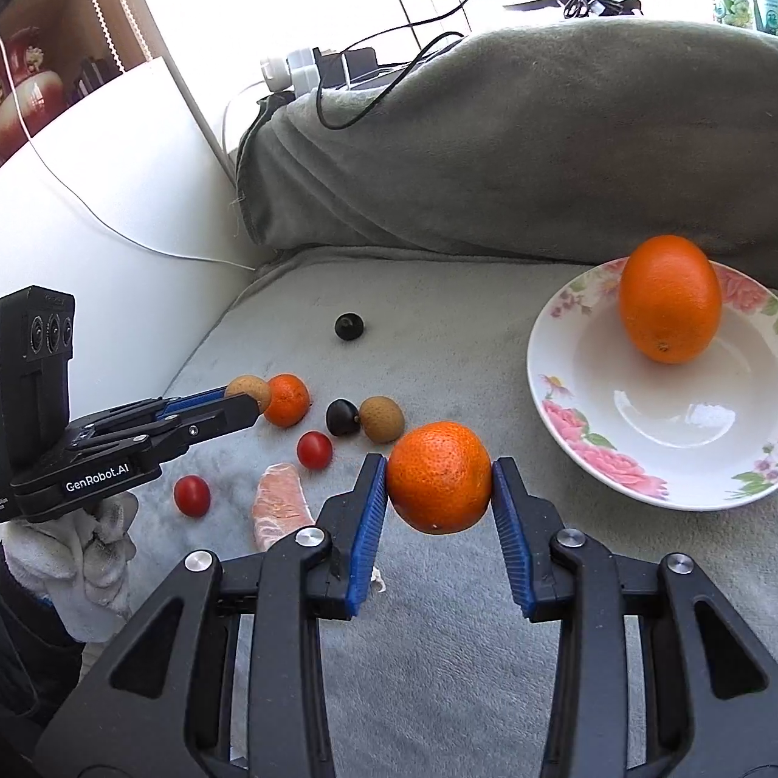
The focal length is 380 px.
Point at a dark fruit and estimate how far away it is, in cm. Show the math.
Location: (341, 417)
Edge pixels: (339, 398), (344, 436)
Size in the image = sqrt((344 - 339)^2 + (436 - 398)^2) = 38 px
Physical size ≈ 2.5 cm
Depth = focal length * physical size / size in the image = 380 * 2.5 / 38 = 25.0 cm
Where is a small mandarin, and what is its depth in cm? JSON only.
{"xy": [438, 477], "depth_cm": 10.6}
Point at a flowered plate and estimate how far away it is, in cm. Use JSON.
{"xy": [578, 437], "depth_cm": 16.4}
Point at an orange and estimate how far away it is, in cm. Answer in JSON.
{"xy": [669, 297], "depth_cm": 16.2}
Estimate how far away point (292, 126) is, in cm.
30.5
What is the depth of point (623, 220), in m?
0.24
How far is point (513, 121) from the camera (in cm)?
20.5
